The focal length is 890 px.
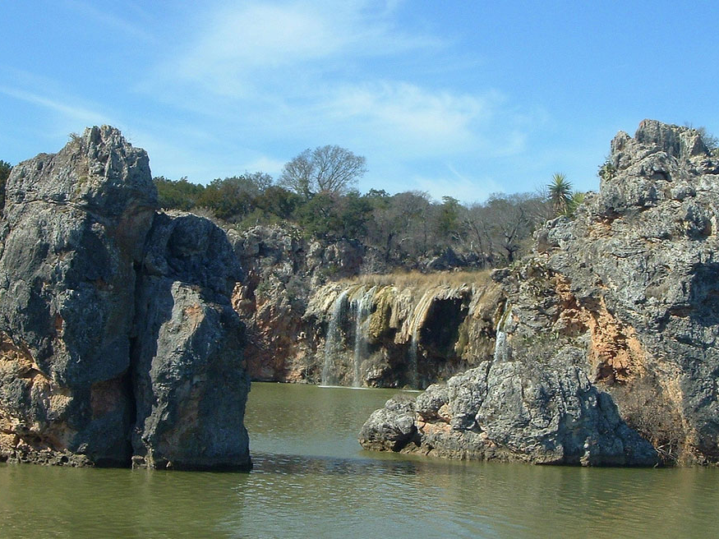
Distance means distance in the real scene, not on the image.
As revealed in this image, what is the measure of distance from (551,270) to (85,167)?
12702 mm

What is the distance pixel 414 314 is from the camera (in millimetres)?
43855

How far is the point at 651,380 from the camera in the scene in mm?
19887

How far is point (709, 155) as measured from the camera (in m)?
23.4

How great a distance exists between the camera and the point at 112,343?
50.6 feet

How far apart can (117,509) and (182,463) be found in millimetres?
3086

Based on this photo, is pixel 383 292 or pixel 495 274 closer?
pixel 495 274

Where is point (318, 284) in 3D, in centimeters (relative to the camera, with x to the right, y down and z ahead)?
(-237, 88, 5130)

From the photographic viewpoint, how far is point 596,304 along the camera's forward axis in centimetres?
2166

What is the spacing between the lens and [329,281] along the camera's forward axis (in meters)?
51.5

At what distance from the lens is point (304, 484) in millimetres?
14934

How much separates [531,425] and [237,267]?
672 centimetres

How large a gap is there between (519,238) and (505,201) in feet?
31.1

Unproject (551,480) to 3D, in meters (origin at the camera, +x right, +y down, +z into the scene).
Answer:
(3.53, 3.87, 16.33)

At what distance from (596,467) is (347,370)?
29335mm

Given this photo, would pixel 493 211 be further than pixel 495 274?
Yes

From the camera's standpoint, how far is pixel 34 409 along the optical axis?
49.2 feet

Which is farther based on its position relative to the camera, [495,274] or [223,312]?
[495,274]

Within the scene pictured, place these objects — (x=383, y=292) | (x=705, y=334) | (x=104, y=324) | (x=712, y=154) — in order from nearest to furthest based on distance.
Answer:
(x=104, y=324) → (x=705, y=334) → (x=712, y=154) → (x=383, y=292)

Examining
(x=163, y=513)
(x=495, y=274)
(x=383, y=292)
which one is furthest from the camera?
(x=383, y=292)

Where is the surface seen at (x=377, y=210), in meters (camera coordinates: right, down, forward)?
(1.23, -3.99, 60.41)

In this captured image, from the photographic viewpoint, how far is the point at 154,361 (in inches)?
600

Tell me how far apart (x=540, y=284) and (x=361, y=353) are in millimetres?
21683
